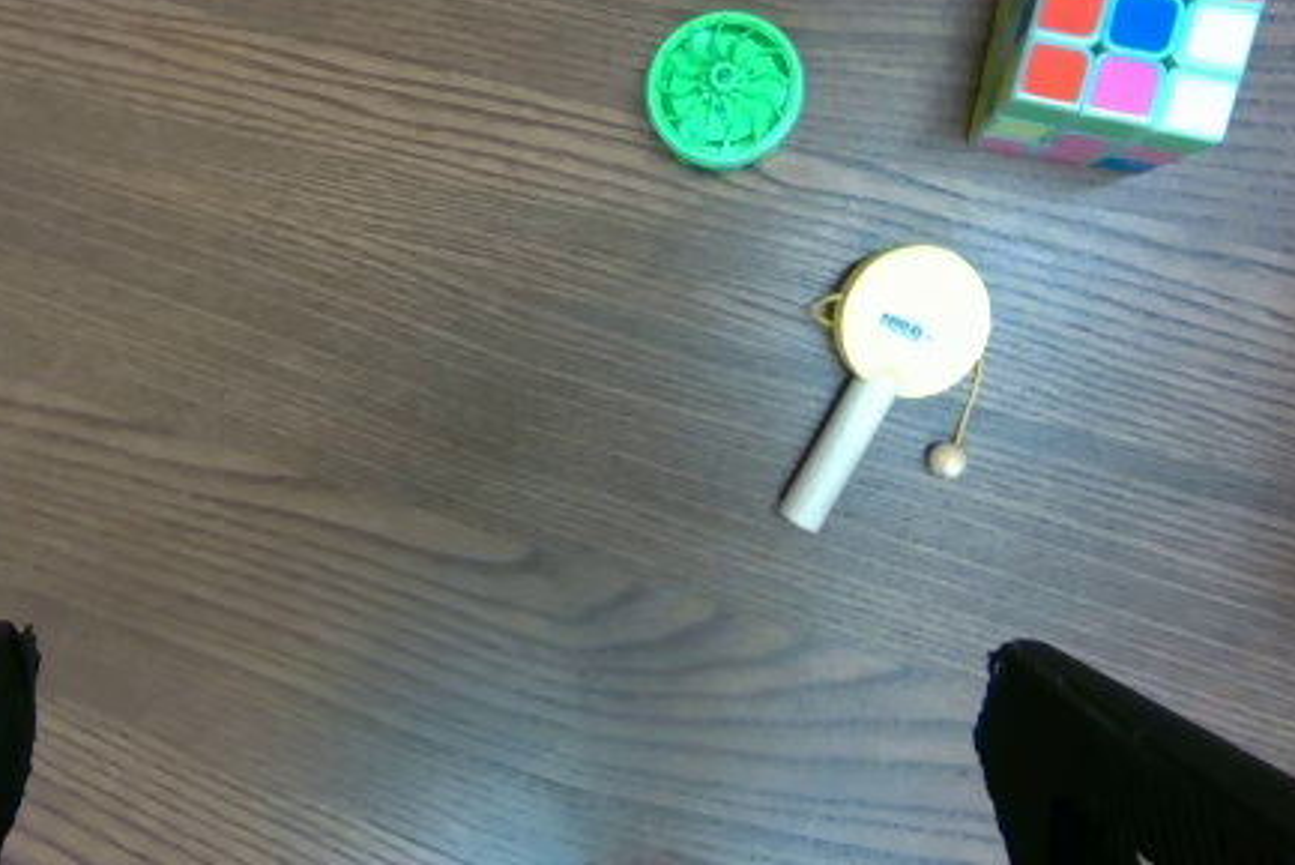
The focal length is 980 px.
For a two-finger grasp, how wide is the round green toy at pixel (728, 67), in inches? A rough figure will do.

2 in.

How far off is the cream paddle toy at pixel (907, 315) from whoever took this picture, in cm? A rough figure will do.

31 cm.

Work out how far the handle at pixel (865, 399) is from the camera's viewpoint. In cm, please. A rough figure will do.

32 cm.

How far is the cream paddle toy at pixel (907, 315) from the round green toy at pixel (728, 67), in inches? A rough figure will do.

4 in.

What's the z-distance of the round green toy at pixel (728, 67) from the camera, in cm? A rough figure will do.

32 cm.

